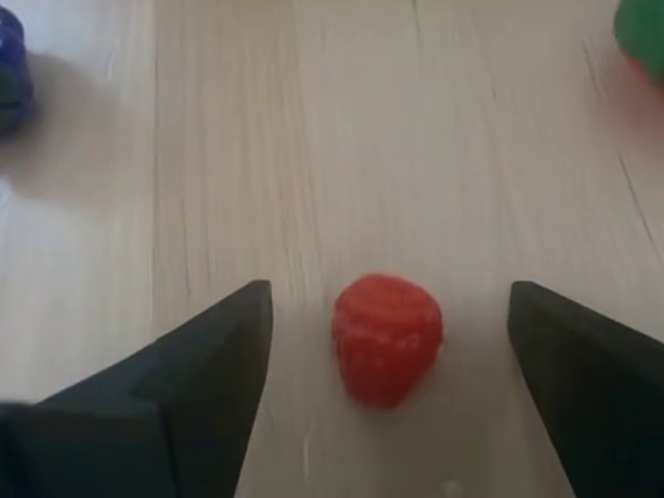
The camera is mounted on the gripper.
distance, fingertips to the red berry @ (386, 320): 1.4 cm
